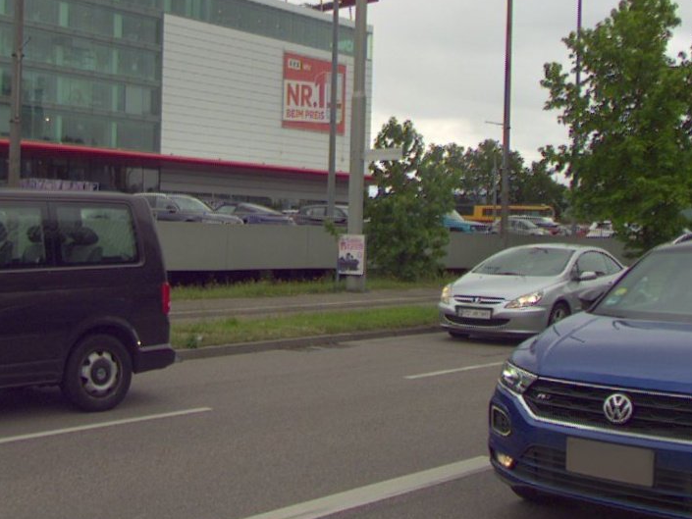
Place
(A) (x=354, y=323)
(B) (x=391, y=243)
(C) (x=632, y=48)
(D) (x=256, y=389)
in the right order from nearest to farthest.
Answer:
(D) (x=256, y=389) < (A) (x=354, y=323) < (B) (x=391, y=243) < (C) (x=632, y=48)

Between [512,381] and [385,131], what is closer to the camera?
[512,381]

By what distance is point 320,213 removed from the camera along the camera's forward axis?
100.0ft

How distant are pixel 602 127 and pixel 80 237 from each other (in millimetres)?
31015

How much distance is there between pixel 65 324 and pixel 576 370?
4.54 metres

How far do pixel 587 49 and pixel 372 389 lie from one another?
29.9 metres

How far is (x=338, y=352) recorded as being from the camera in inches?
507

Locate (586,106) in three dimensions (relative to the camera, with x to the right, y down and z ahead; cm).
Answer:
(835, -530, 3745)

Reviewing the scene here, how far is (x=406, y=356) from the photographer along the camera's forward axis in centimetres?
1255

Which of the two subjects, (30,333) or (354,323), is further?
(354,323)

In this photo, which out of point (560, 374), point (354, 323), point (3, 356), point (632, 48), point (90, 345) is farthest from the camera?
point (632, 48)

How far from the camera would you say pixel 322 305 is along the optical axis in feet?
59.9

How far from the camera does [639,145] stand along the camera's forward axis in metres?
36.3

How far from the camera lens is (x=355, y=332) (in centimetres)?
1481

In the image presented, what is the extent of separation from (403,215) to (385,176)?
1.69 metres

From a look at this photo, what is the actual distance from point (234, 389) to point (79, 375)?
193 cm

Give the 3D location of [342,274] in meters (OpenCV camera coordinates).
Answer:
(-0.16, 0.36, 25.19)

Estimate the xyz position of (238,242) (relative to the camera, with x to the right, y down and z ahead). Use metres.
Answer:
(-3.07, -0.44, 27.48)

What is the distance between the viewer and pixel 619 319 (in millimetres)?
5816

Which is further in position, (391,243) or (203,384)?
(391,243)

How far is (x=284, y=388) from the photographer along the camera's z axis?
32.7 ft

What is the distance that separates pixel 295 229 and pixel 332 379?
1905 cm

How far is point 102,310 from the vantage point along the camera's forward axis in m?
8.38
